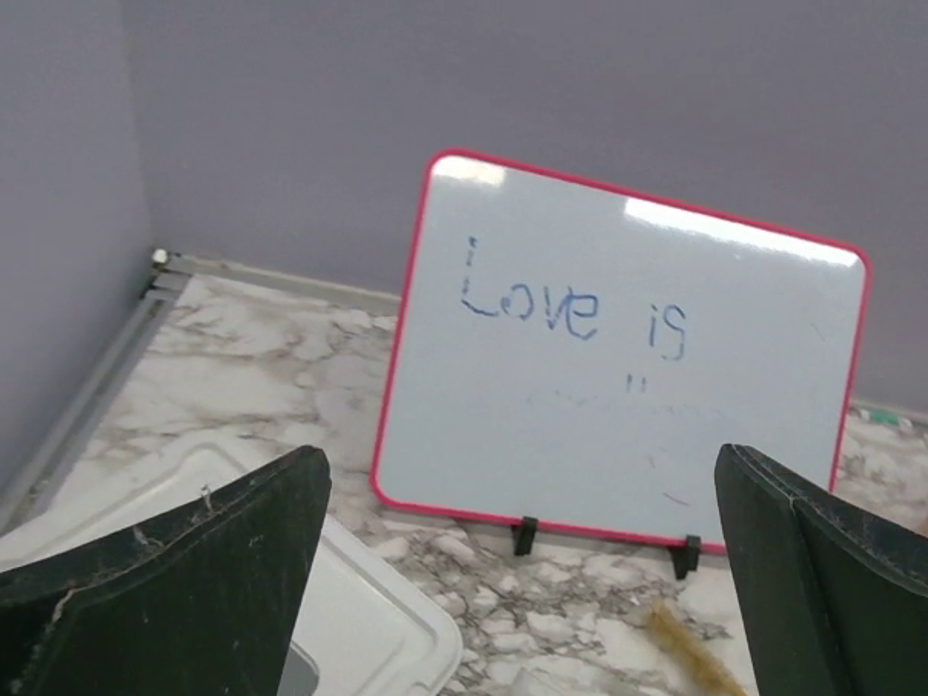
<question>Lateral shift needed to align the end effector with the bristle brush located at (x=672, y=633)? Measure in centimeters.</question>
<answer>10.2 centimeters right</answer>
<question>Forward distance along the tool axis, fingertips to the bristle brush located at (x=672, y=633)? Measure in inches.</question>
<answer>approx. 4.2 inches</answer>
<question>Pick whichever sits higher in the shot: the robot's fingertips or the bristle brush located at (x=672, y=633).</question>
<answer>the robot's fingertips</answer>
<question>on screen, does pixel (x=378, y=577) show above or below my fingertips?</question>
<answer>below</answer>
